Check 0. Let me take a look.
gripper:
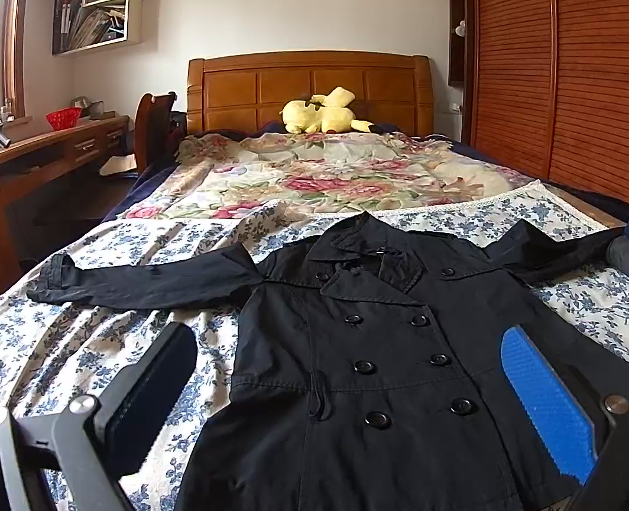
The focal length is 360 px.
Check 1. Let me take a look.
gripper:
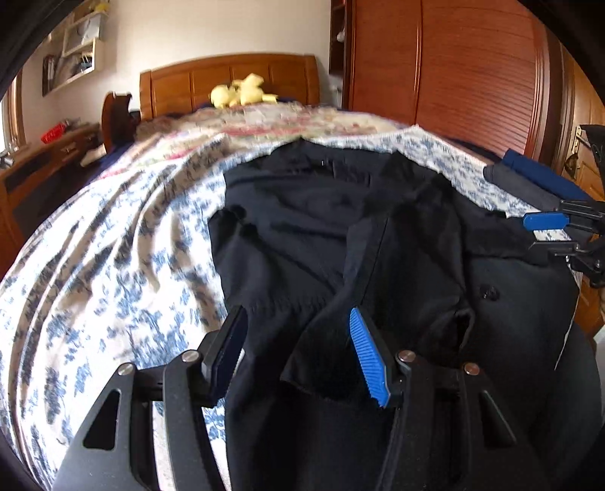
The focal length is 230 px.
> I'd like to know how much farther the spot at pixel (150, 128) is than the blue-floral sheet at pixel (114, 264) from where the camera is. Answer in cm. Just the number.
84.2
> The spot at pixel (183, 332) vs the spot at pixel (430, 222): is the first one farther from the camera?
No.
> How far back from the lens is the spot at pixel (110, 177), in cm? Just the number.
51.9
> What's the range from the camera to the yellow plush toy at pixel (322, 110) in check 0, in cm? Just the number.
182.2
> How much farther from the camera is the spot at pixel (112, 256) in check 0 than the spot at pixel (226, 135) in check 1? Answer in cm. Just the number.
15.2
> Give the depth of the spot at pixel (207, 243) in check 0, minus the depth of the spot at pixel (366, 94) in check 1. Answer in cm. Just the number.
-54.6
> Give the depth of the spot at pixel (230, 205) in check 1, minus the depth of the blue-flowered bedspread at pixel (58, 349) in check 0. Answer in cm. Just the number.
-13.4
